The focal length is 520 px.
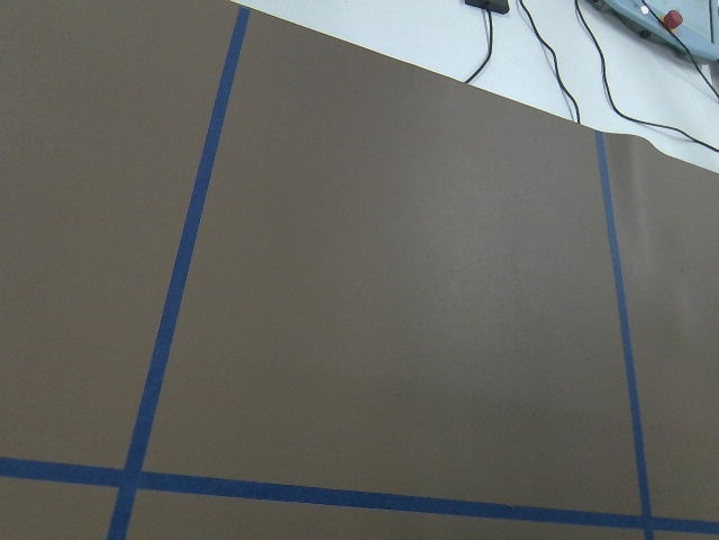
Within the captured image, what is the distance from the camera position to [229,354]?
360 millimetres

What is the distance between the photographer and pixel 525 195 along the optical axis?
20.13 inches

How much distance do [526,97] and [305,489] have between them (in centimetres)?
60.9

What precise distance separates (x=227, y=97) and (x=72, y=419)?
0.27 metres

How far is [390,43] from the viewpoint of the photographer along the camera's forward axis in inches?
26.41

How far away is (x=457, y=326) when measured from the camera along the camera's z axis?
0.43 metres

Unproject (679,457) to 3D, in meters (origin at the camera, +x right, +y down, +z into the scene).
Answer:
(0.286, 0.165, 0.464)

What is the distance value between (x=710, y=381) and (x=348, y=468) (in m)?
0.38

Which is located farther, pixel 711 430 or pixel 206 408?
pixel 711 430

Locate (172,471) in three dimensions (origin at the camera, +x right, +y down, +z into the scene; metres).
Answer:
(-0.116, 0.124, 0.323)

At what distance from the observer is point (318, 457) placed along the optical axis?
0.36 meters

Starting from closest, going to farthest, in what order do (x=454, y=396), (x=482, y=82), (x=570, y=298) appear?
(x=454, y=396) < (x=570, y=298) < (x=482, y=82)

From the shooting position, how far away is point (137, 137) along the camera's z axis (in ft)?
1.29

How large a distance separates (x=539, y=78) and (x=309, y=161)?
18.73 inches

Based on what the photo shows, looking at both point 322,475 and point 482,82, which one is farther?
point 482,82

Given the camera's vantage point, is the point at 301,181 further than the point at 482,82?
No

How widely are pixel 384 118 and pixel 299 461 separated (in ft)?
1.01

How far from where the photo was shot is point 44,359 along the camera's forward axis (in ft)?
1.05

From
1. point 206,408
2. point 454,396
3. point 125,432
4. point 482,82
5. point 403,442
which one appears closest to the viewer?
point 125,432

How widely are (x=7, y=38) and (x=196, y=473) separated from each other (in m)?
0.34

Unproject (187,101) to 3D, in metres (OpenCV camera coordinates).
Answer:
(-0.138, -0.136, 0.418)

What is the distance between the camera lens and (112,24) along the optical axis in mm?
419

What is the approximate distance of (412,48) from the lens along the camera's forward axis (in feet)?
2.24
